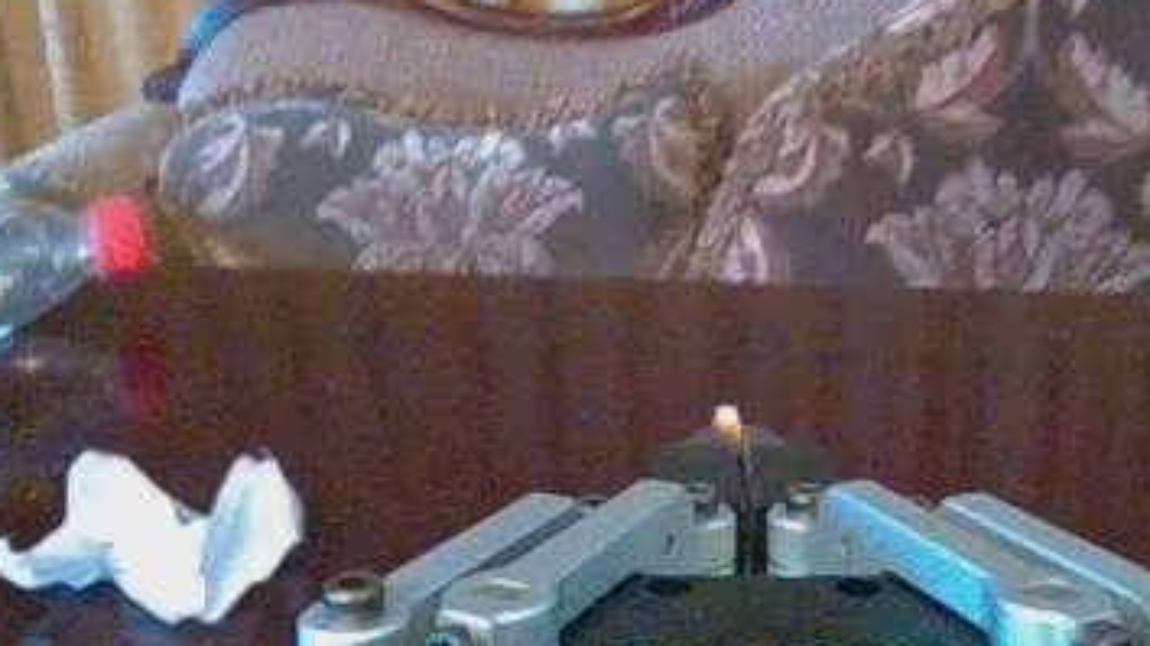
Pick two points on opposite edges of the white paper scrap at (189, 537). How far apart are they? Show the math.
True span: about 6.5 cm
Edge pixels: (50, 535), (297, 540)
Span in the image = sqrt((297 - 50)^2 + (540 - 535)^2) = 247 px
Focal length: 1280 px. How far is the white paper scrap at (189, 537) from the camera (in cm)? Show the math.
Depth = focal length * true span / span in the image = 1280 * 6.5 / 247 = 33.7 cm
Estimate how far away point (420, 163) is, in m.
1.54
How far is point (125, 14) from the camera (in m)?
2.43
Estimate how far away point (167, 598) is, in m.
0.33
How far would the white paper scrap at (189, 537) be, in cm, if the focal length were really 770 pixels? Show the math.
Depth = focal length * true span / span in the image = 770 * 6.5 / 247 = 20.3 cm
